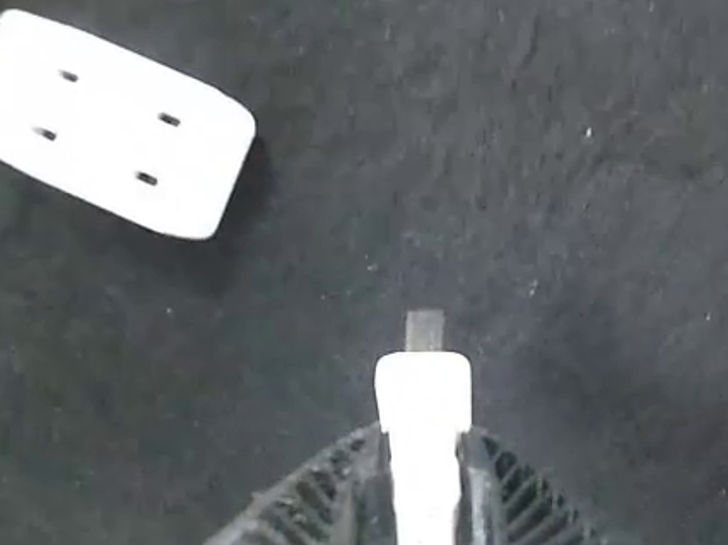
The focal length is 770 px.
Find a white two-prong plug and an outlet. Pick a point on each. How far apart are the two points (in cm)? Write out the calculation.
White two-prong plug: pixel (421, 407), depth ≈ 11.8 cm
Outlet: pixel (110, 122), depth ≈ 14.5 cm
Gap in the image plane ≈ 7.8 cm
Depth gap = 14.5 − 11.8 = 2.7 cm
Distance = √(gap in the image plane² + depth gap²) = √(7.8² + 2.7²) = 8.3 cm
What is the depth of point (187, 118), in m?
0.145
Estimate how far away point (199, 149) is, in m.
0.146
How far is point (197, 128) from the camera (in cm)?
14.5
